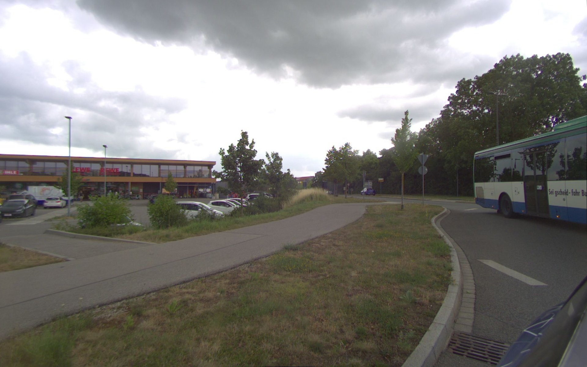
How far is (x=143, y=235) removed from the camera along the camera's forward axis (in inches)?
333

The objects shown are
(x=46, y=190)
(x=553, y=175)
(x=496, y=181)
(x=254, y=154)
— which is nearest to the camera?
(x=553, y=175)

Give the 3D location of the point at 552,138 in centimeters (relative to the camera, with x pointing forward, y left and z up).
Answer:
(956, -828, 127)

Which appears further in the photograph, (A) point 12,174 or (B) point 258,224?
(A) point 12,174

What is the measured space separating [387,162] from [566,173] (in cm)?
5639

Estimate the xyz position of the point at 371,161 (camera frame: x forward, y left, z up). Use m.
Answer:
(78.89, -21.16, 4.73)

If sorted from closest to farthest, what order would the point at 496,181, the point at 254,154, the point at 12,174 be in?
the point at 496,181
the point at 254,154
the point at 12,174

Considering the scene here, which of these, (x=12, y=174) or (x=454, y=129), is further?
(x=12, y=174)

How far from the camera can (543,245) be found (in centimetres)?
691

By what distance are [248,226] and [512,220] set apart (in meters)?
9.68

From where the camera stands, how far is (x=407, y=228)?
8983mm

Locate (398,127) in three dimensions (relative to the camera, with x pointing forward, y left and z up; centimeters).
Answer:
(1669, -598, 280)

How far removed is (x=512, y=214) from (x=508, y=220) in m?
1.24

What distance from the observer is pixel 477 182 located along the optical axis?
1539 cm

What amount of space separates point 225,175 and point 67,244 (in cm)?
1273

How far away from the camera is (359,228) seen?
9.11 meters

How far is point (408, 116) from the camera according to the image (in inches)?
661

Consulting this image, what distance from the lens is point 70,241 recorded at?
8555 mm

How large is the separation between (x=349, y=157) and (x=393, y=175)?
2930cm

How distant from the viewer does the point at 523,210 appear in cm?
1132

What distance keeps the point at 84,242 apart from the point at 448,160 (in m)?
45.4

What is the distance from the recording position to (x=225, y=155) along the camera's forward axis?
20333mm

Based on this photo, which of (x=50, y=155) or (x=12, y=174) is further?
(x=50, y=155)
